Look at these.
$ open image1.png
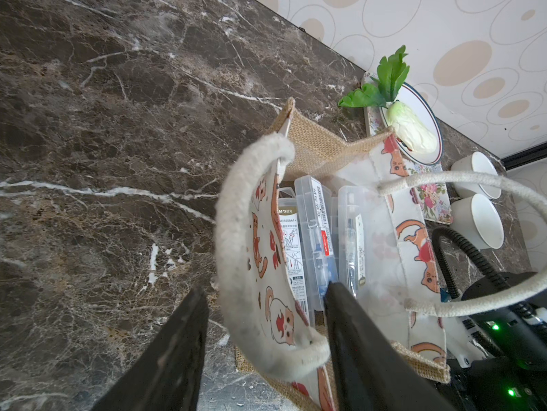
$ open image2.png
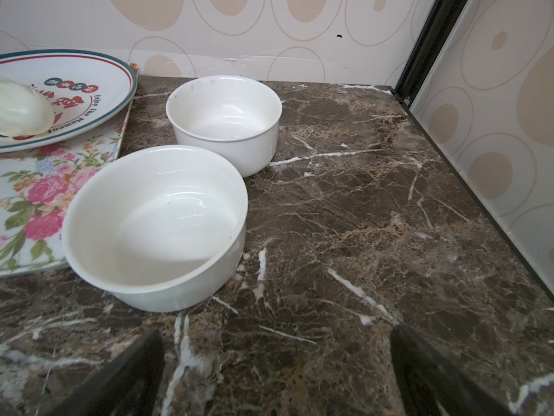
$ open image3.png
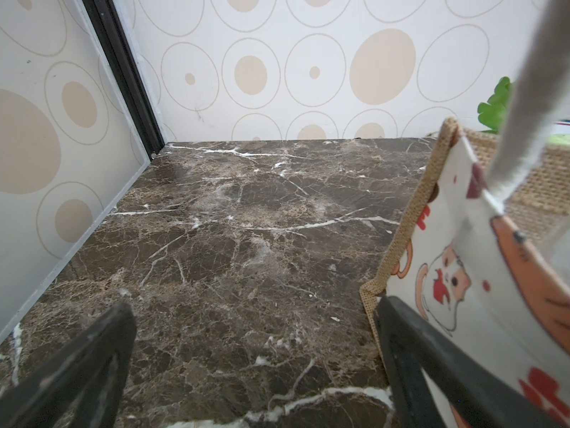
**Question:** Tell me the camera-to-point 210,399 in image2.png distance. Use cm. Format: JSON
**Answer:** {"value_cm": 13.5}

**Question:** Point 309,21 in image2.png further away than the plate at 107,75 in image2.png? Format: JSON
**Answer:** {"value": true}

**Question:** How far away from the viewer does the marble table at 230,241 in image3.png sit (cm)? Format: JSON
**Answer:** {"value_cm": 27.2}

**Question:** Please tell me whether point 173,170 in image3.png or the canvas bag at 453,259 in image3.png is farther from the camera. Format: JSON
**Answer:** {"value": "point 173,170 in image3.png"}

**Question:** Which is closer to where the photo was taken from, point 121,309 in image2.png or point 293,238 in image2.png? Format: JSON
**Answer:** {"value": "point 121,309 in image2.png"}

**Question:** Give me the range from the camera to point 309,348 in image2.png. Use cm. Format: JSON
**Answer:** {"value_cm": 15.5}

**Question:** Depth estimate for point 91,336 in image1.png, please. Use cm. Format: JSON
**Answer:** {"value_cm": 20.9}

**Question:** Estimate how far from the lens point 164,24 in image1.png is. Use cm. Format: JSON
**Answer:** {"value_cm": 33.0}

